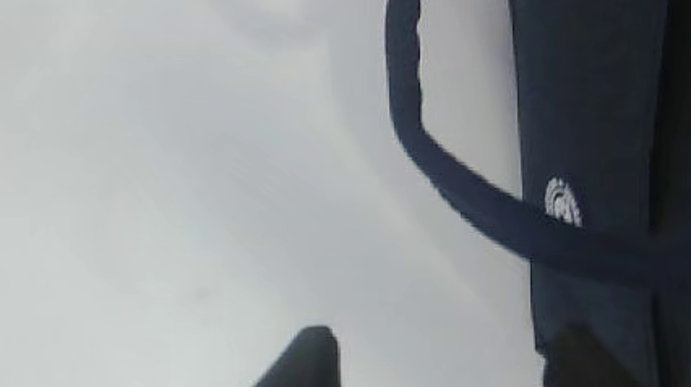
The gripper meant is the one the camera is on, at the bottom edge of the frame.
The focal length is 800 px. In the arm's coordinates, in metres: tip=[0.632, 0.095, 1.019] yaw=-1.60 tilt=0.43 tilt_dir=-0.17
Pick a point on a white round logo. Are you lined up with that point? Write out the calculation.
White round logo: at (565, 198)
Where the gripper would land: (399, 270)
Gap right in the image ~ 0.060 m
Gap up in the image ~ 0.033 m
Image right, in the arm's axes = (cos(yaw), sin(yaw)) = (cos(-1.60), sin(-1.60)) = (-0.029, -1.000)
Image up, in the arm's axes = (-sin(yaw), cos(yaw)) = (1.000, -0.029)
Move = gap right * image right + gap up * image up = 0.060 * (-0.029, -1.000) + 0.033 * (1.000, -0.029) = (0.031, -0.061) m
Target = tip + move = (0.632, 0.095) + (0.031, -0.061) = (0.663, 0.034) m
Length of the move = sqrt(0.031**2 + (-0.061)**2) = 0.068 m
Lined up (within 0.02 m)? 0.068 >= 0.02, so no
